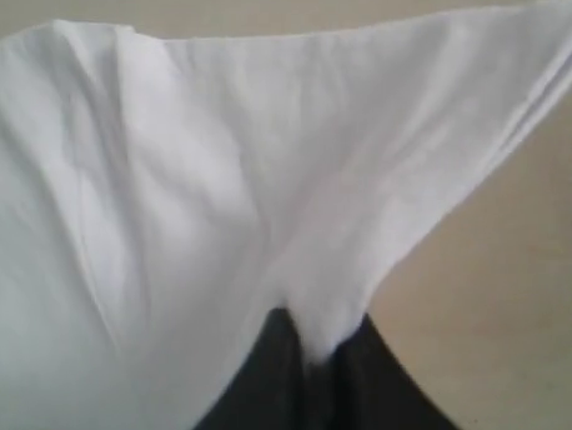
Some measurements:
Q1. Which of pixel [381, 286] or pixel [560, 164] is the shorter distance from the camera?
A1. Pixel [560, 164], I think.

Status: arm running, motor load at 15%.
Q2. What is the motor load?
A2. The motor load is 15%.

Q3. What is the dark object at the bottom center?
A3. It is the black gripper.

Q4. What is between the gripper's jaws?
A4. A white cloth.

Q5. Which is more close to camera, the point at [568, 314] or pixel [109, 359]?
A5. Closer: the point at [568, 314]

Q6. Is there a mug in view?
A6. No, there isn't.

